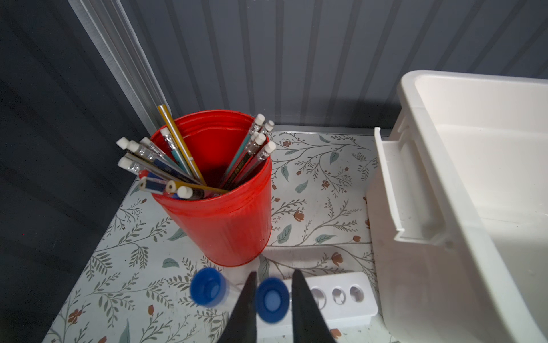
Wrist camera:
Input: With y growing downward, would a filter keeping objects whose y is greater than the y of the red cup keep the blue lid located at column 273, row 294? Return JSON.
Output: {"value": "yes"}
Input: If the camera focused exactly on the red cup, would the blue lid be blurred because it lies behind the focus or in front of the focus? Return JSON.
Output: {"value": "in front of the focus"}
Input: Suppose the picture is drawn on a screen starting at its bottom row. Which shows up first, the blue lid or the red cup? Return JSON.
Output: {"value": "the blue lid"}
